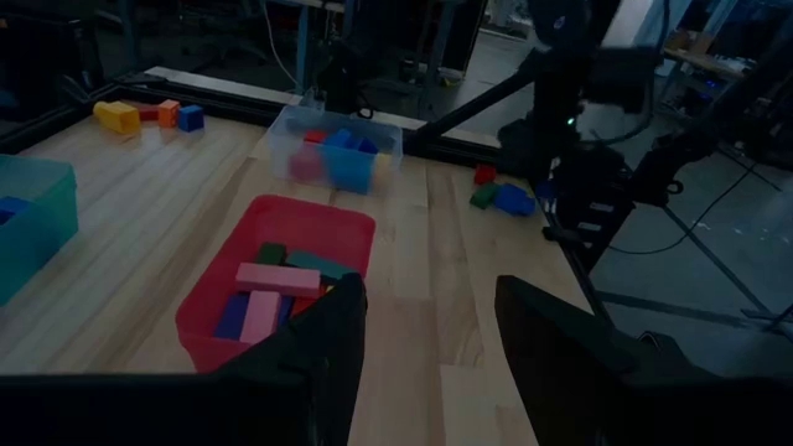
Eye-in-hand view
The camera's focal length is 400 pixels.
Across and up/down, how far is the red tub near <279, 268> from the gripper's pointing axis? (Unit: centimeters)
It's 12.6 cm left and 11.3 cm down.
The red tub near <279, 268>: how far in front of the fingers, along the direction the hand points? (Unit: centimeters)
Roughly 25.0 cm.
